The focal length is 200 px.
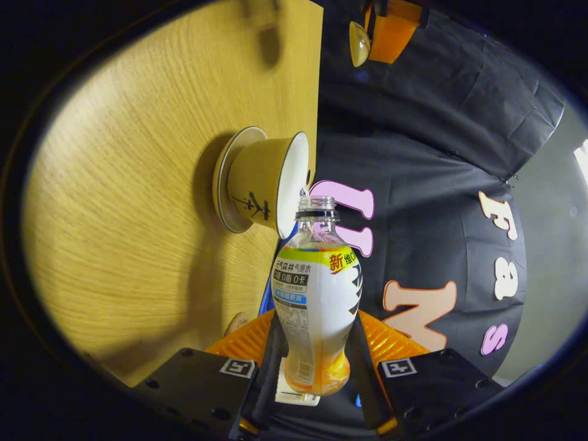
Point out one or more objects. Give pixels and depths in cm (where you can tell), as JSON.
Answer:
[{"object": "bottle", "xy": [317, 275], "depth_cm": 10.2}, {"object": "teacup", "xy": [264, 184], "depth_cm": 11.5}, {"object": "lid", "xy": [359, 45]}]

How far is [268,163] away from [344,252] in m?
0.077

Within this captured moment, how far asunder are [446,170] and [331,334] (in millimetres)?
1152

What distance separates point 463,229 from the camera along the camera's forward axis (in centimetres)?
65.9

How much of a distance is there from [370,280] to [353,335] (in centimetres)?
61.0

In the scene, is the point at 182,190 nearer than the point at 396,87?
Yes

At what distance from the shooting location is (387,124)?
740mm

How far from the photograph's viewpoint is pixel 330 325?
97 mm

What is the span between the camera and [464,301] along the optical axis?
1.618 ft

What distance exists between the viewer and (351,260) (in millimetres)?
112

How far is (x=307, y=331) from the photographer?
99 mm

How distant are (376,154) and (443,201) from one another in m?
0.444

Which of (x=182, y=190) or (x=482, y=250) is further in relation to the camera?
(x=482, y=250)

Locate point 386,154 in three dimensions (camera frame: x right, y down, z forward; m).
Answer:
(0.443, -0.371, 0.819)

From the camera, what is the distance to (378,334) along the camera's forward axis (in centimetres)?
9.1

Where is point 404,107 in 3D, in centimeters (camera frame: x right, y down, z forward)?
(46.3, -57.6, 61.4)

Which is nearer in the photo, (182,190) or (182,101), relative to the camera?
(182,101)

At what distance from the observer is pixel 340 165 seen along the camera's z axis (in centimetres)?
84.9
